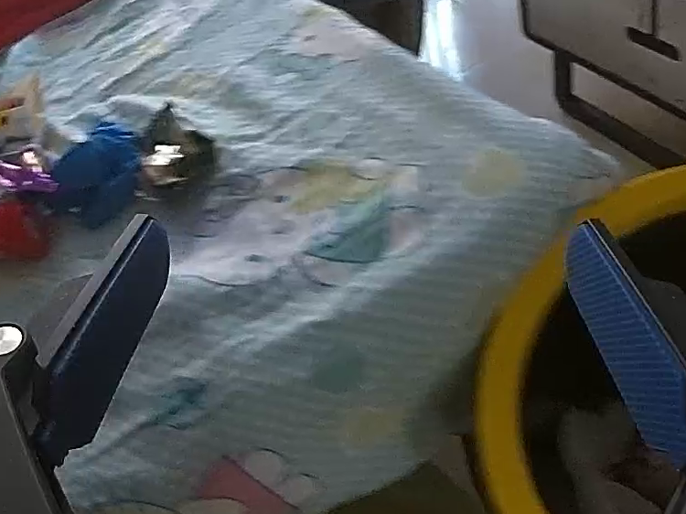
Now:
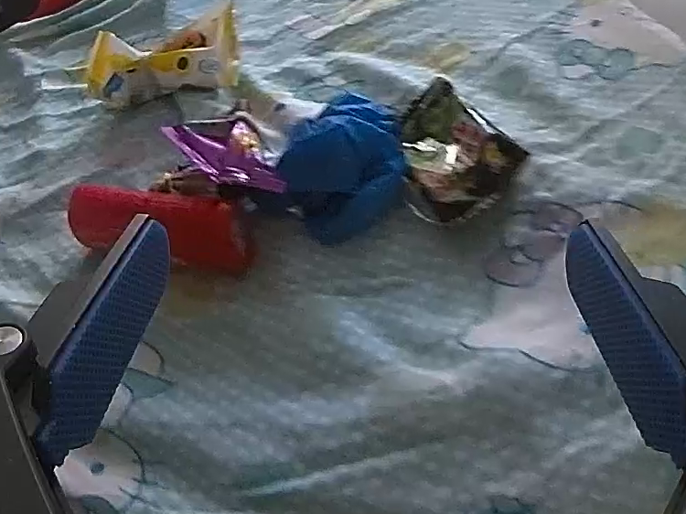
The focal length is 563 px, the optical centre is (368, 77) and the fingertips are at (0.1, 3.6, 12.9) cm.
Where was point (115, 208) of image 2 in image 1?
out of view
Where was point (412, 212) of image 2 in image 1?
[140, 196]
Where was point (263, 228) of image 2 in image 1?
[54, 224]
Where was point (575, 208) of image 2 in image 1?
[256, 177]
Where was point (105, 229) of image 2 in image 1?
out of view
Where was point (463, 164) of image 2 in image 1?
[176, 157]
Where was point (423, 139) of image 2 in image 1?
[156, 145]
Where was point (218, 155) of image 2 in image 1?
[15, 174]
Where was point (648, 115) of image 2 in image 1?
[332, 101]
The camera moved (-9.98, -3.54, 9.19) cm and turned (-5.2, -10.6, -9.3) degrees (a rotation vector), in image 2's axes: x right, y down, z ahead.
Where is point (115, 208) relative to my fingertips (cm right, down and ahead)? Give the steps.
In image 1: out of view, so can't triangulate
Estimated depth ≈ 24.0 cm
Right of the camera ≈ -11.9 cm
Down from the camera ≈ 6.2 cm
Offset = (right, down, depth) - fingertips = (-11.9, 6.2, 24.0) - (0.1, 3.6, 12.9) = (-12.0, 2.6, 11.1) cm
If I closed now, would that point be between the fingertips? no
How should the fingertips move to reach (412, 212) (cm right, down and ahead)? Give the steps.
In image 1: (140, 196)
Lens distortion: too large to triangulate
Estimated depth ≈ 24.6 cm
Right of the camera = (x - centre x) × depth / focal length = (412 - 368) × 24.6 / 563 = 1.9 cm
Down from the camera = (y - centre y) × depth / focal length = (212 - 77) × 24.6 / 563 = 5.9 cm
Offset = (right, down, depth) - fingertips = (1.9, 5.9, 24.6) - (0.1, 3.6, 12.9) = (1.8, 2.3, 11.7) cm
If I closed now, would that point be between the fingertips? no
